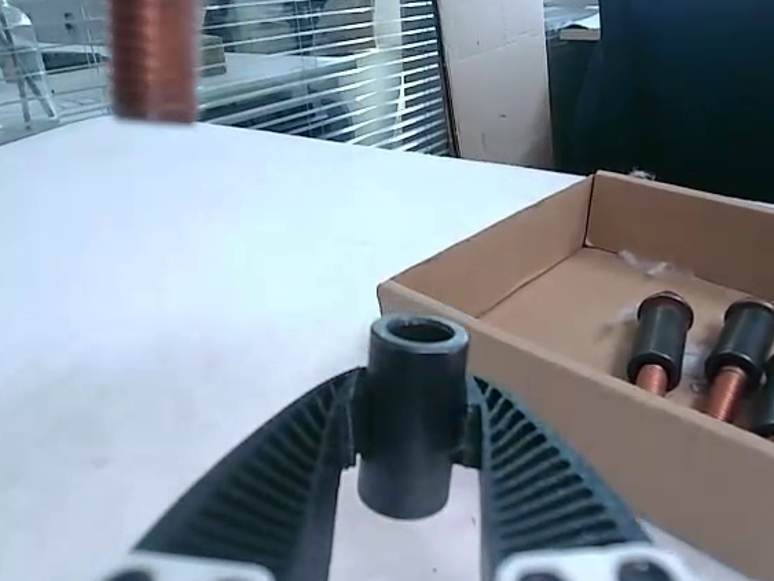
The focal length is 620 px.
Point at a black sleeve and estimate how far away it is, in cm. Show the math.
Pixel: (411, 426)
Opposite edges: (417, 315), (417, 519)
Apparent size = 519 - 315 = 204 px
Actual size ≈ 4.2 cm
Depth = focal length × actual size / apparent size = 620 × 4.2 / 204 = 12.8 cm
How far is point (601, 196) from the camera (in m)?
0.316
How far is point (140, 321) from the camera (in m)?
0.278
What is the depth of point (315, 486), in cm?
9.6
